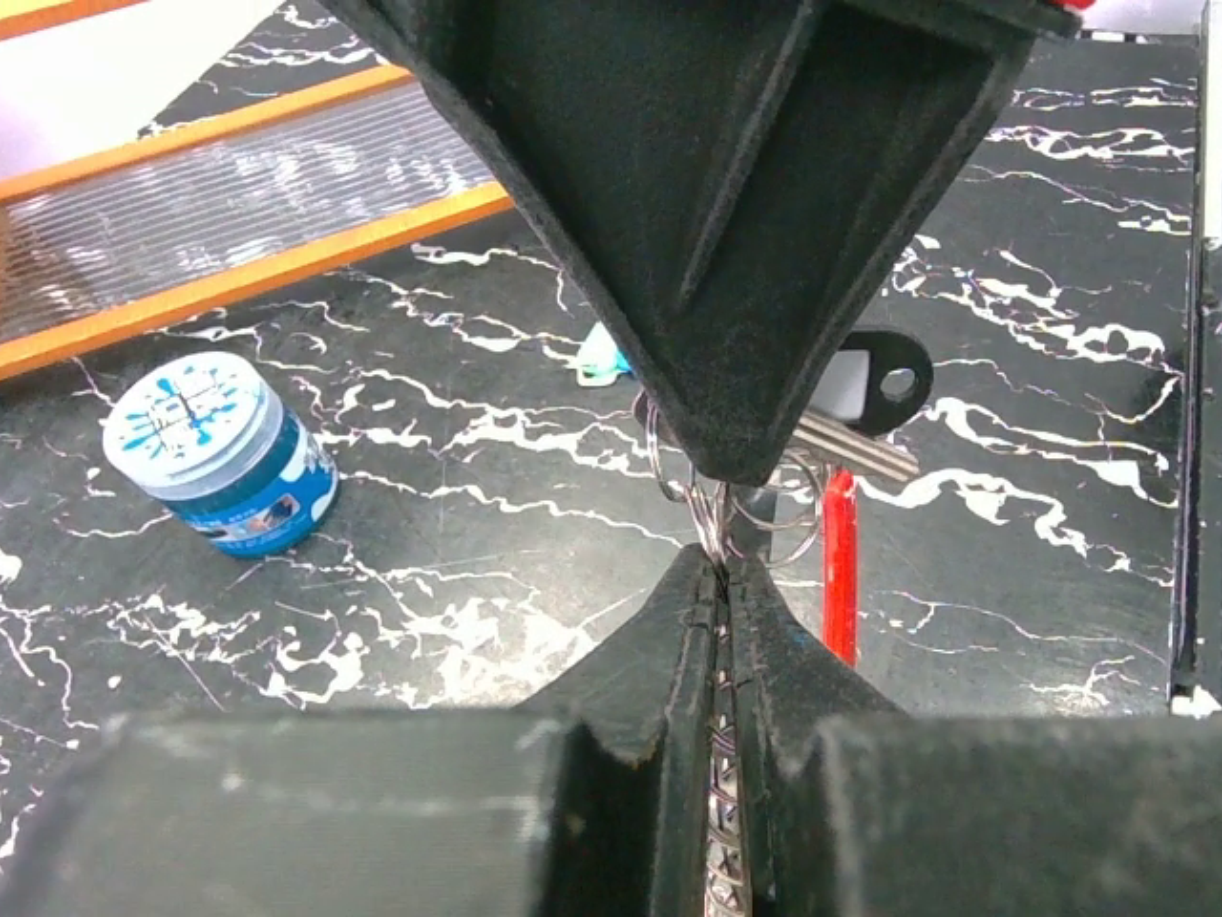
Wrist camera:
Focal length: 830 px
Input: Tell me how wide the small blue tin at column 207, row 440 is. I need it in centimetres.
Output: 6.0 cm
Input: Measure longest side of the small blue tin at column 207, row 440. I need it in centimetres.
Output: 9.0 cm
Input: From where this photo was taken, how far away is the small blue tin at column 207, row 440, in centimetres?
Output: 32.5 cm
